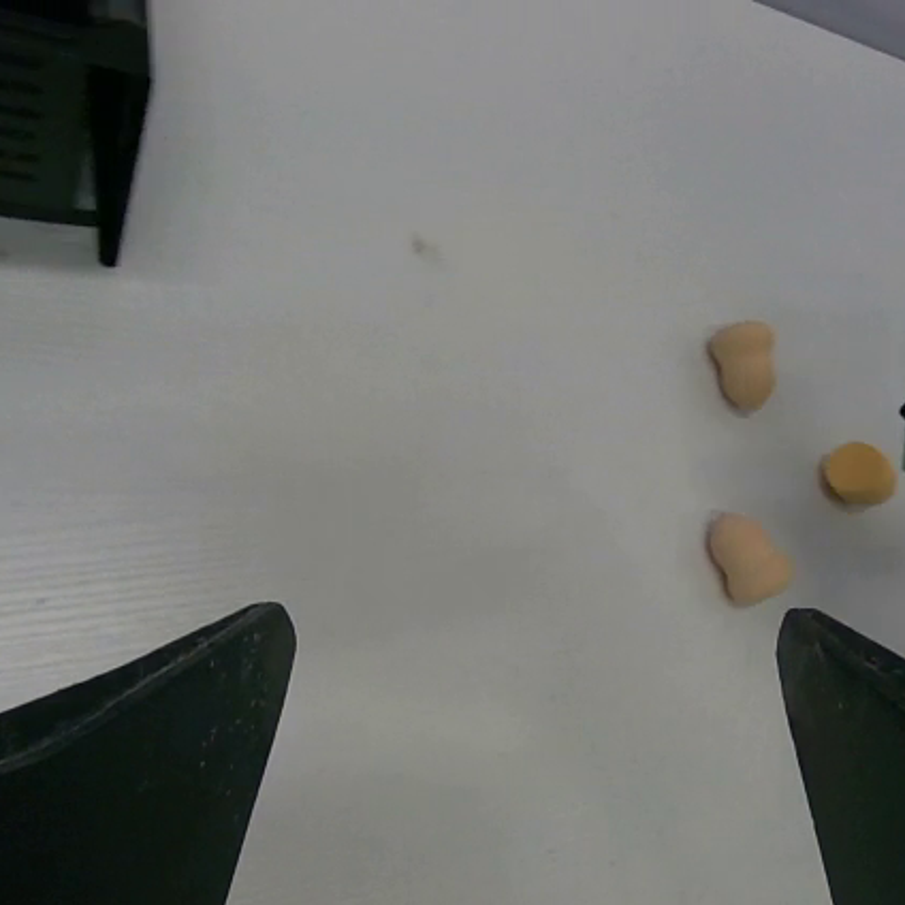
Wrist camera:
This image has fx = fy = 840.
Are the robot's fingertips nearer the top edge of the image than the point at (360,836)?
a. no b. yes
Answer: b
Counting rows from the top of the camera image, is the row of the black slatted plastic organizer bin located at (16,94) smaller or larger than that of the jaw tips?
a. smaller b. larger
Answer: a
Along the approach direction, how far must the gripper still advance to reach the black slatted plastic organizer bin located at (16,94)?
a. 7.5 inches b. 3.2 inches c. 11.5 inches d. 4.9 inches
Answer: a
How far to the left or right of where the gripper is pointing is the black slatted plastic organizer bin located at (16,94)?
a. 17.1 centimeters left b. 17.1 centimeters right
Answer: a
